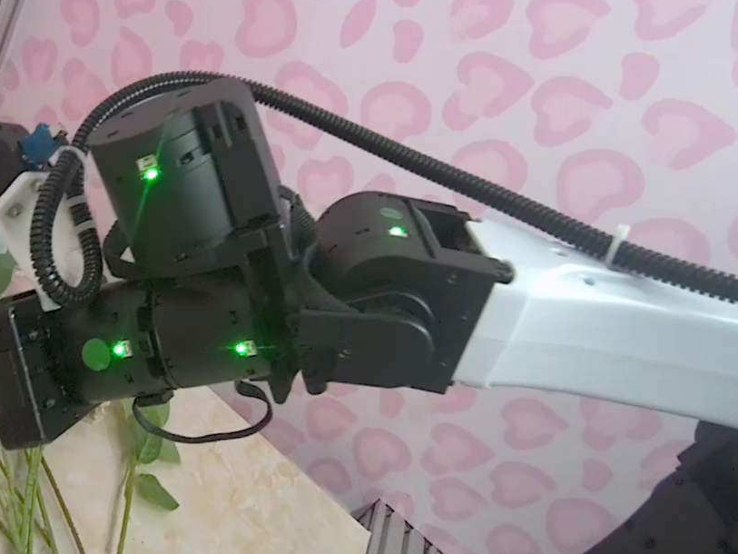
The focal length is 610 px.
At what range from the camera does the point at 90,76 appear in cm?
71.1

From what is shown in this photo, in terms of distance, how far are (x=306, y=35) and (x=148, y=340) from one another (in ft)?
1.613

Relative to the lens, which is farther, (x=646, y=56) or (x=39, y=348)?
(x=646, y=56)

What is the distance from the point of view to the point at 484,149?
689 millimetres

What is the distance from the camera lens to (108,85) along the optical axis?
2.333ft

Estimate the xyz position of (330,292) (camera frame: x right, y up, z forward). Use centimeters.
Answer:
(-1.7, -0.6, 25.1)

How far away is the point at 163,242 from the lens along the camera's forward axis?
237 millimetres

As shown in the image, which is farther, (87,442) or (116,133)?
(87,442)

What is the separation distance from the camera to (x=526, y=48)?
660mm

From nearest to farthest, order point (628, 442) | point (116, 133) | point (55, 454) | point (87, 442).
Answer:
point (116, 133)
point (55, 454)
point (87, 442)
point (628, 442)

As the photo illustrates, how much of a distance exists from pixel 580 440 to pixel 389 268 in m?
0.576

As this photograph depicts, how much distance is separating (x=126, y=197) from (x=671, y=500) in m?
0.336

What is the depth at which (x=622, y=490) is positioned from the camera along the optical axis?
762mm

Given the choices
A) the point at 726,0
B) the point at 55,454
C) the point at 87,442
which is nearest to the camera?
the point at 55,454

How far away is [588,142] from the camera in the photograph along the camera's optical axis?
677 millimetres

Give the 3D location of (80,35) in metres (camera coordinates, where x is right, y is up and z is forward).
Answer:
(-0.350, 0.279, 0.697)

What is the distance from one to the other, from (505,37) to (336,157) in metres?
0.188

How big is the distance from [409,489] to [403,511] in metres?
0.035

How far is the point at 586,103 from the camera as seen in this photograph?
66.8cm

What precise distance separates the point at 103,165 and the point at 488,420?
0.620m

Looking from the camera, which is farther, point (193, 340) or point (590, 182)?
point (590, 182)

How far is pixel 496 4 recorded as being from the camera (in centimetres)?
65.2

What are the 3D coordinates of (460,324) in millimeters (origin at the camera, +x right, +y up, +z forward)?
(32, -18, 263)
